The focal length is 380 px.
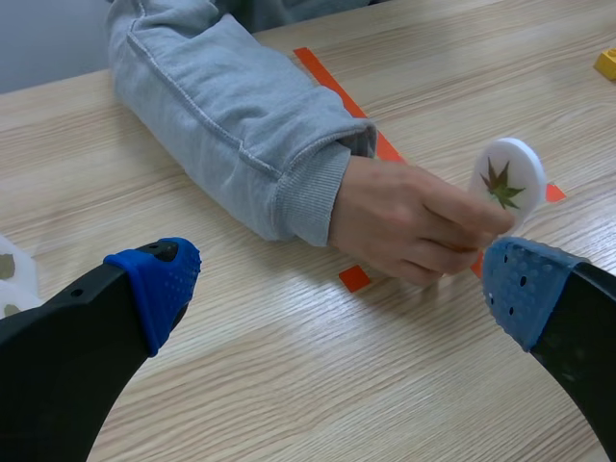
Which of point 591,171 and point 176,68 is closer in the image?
point 176,68

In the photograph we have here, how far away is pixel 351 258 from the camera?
31.5 cm

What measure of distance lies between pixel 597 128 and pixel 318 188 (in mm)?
344

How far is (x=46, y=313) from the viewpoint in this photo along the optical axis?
6.4cm

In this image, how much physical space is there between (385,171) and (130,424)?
0.241 meters

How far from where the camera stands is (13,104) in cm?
42.6

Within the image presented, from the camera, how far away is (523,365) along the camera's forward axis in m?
0.267

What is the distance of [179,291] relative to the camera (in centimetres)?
10.4

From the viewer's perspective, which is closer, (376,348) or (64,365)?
(64,365)

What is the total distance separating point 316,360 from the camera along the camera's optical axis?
0.269 meters

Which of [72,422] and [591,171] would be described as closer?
[72,422]

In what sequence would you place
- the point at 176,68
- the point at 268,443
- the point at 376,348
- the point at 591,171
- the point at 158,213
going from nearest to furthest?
the point at 268,443 < the point at 376,348 < the point at 176,68 < the point at 158,213 < the point at 591,171

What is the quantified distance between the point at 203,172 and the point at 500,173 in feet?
0.729

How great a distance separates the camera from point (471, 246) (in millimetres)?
259

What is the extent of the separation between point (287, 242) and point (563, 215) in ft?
0.825

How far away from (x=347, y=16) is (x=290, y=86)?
29.8 centimetres

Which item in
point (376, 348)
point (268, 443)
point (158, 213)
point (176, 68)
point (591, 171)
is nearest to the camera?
point (268, 443)

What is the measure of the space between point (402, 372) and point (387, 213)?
11.2 centimetres

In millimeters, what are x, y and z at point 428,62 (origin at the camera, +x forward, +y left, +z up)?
(471, -147, 222)

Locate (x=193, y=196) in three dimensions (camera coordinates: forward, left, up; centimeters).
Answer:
(35.1, 10.9, 3.9)

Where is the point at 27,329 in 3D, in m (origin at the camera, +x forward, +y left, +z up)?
(0.061, 0.046, -0.015)

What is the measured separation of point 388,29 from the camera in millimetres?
512

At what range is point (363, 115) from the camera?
1.353 feet
